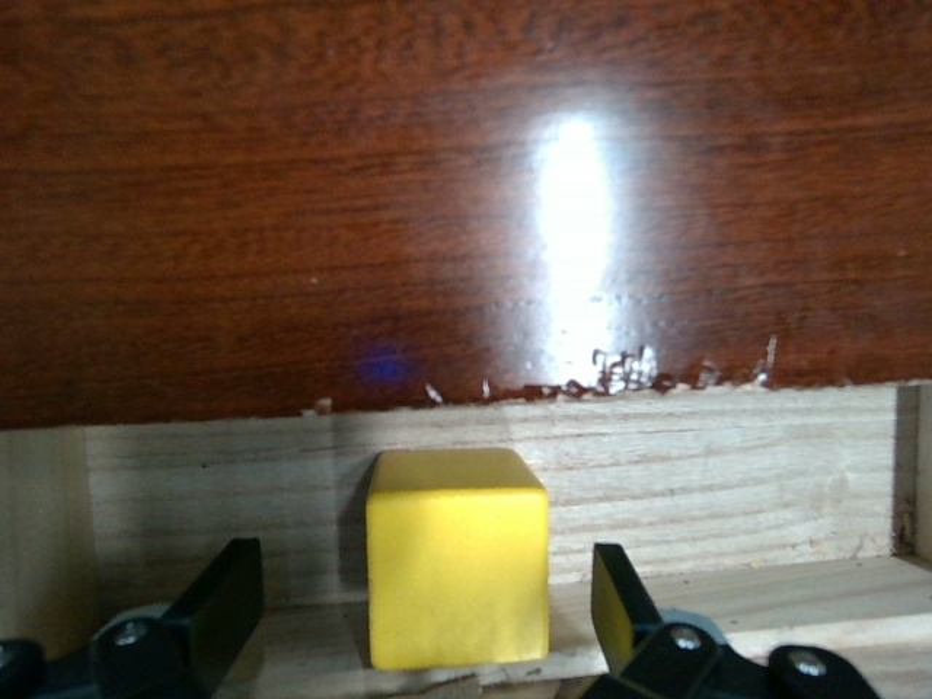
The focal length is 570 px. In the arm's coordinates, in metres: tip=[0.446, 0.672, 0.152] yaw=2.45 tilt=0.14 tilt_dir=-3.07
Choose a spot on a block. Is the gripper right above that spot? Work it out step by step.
Block: at (456, 558)
Spot straight below the gripper: (432, 556)
Gap right in the picture ≈ 0.005 m
Gap up in the picture ≈ 0.004 m
Picture right, in the arm's axes = (cos(yaw), sin(yaw)) = (cos(2.45), sin(2.45)) = (-0.770, 0.638)
Picture up, in the arm's axes = (-sin(yaw), cos(yaw)) = (-0.638, -0.770)
Move = gap right * picture right + gap up * picture up = 0.005 * (-0.770, 0.638) + 0.004 * (-0.638, -0.770) = (-0.006, 0.000) m
Target = tip + move = (0.446, 0.672) + (-0.006, 0.000) = (0.440, 0.672) m
Distance to move = sqrt((-0.006)^2 + 0.000^2) = 0.006 m
Lined up (within 0.02 m)? 0.006 < 0.02, so yes
